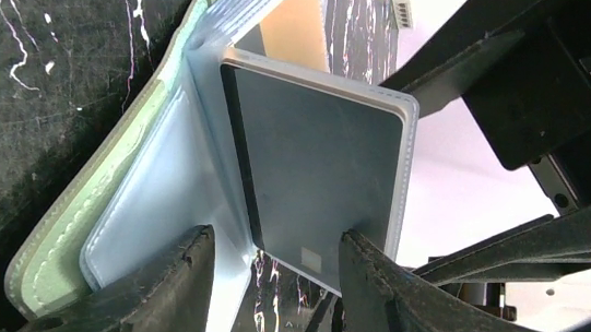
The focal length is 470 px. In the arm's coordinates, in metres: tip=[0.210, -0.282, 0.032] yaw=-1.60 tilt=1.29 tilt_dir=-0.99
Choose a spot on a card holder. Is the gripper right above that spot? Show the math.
Card holder: at (99, 200)
Going straight down, the gripper lands at: (198, 225)
Offset right in the image ≈ -0.054 m
Offset up in the image ≈ 0.028 m
Image right, in the arm's axes = (cos(yaw), sin(yaw)) = (cos(-1.60), sin(-1.60)) = (-0.029, -1.000)
Image up, in the arm's axes = (-sin(yaw), cos(yaw)) = (1.000, -0.029)
Move = offset right × image right + offset up × image up = -0.054 × (-0.029, -1.000) + 0.028 × (1.000, -0.029) = (0.030, 0.053) m
New position = tip + move = (0.210, -0.282) + (0.030, 0.053) = (0.240, -0.229) m
Distance to move = √(0.030² + 0.053²) = 0.061 m
Lined up (within 0.02 m)? 0.061 ≥ 0.02, so no
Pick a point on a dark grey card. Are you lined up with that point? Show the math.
Dark grey card: at (318, 165)
Going straight down, the gripper lands at: (198, 225)
Offset right in the image ≈ -0.004 m
Offset up in the image ≈ 0.026 m
Image right, in the arm's axes = (cos(yaw), sin(yaw)) = (cos(-1.60), sin(-1.60)) = (-0.029, -1.000)
Image up, in the arm's axes = (-sin(yaw), cos(yaw)) = (1.000, -0.029)
Move = offset right × image right + offset up × image up = -0.004 × (-0.029, -1.000) + 0.026 × (1.000, -0.029) = (0.026, 0.003) m
New position = tip + move = (0.210, -0.282) + (0.026, 0.003) = (0.236, -0.279) m
Distance to move = √(0.026² + 0.003²) = 0.026 m
Lined up (within 0.02 m)? 0.026 ≥ 0.02, so no
